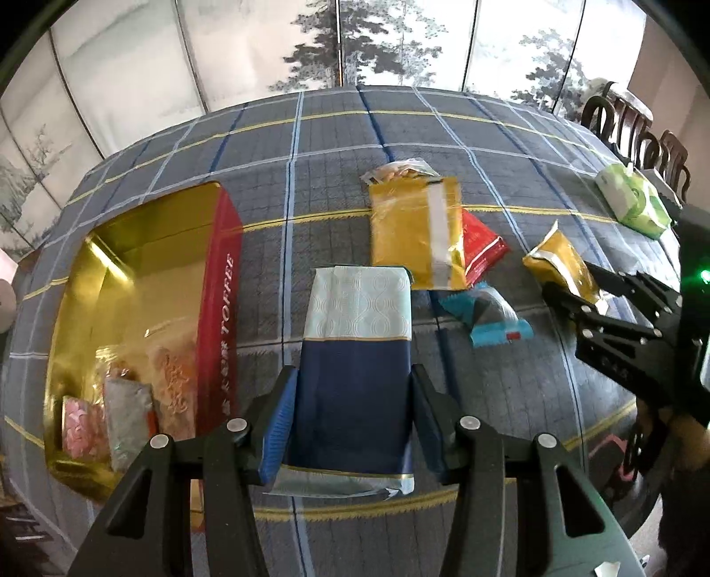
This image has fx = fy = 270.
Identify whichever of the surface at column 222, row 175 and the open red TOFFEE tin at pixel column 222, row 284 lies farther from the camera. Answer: The surface at column 222, row 175
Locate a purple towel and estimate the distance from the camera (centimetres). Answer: Not in this picture
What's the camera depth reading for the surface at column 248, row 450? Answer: Approx. 6.6 cm
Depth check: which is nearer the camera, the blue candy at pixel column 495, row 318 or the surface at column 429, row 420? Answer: The surface at column 429, row 420
